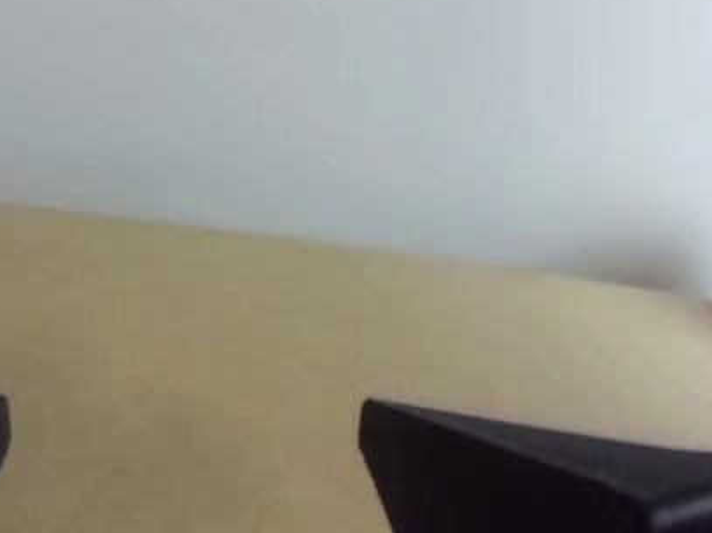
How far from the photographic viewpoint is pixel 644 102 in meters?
0.733

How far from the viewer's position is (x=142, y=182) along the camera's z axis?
628 mm

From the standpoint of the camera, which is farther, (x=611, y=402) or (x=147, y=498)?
(x=611, y=402)

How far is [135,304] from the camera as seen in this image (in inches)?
15.35

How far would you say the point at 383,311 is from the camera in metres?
0.470

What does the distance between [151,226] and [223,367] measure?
227 mm

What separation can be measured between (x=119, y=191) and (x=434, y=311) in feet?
1.211

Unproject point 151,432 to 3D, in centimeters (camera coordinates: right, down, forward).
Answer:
(-9.8, 8.3, 27.8)

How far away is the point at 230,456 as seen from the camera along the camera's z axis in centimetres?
27.7

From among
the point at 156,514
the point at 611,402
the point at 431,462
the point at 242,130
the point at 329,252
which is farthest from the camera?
the point at 242,130

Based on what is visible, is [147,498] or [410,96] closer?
[147,498]

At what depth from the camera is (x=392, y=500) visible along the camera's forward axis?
9.8cm

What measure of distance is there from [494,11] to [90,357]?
56.7 centimetres

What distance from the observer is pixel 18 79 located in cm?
54.6

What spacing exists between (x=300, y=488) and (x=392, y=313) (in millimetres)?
217

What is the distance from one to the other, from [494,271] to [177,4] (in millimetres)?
423

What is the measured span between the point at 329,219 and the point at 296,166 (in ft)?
0.244

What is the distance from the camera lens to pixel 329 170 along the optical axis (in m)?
0.673

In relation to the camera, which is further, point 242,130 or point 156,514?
point 242,130

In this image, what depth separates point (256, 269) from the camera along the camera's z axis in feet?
1.596

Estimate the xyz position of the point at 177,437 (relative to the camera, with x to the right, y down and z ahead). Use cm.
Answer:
(-8.5, 8.5, 28.0)

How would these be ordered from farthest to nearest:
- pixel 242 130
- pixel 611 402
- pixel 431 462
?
1. pixel 242 130
2. pixel 611 402
3. pixel 431 462

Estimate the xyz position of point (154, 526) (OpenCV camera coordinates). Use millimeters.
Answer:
(-78, 110, 224)
